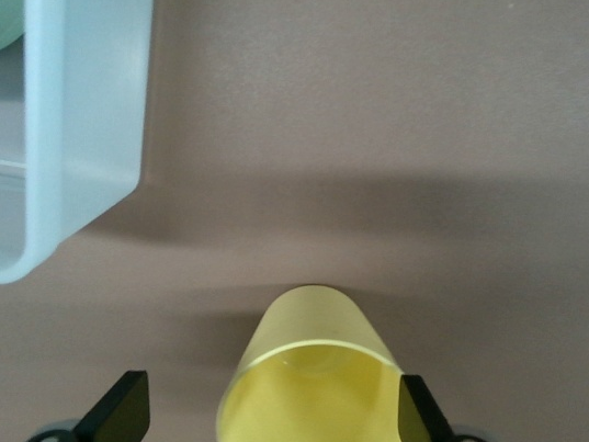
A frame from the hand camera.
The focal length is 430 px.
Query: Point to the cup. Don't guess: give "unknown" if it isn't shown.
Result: (309, 408)
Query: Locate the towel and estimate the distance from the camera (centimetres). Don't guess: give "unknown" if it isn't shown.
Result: unknown
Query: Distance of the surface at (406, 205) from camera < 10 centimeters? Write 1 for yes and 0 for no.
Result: 0
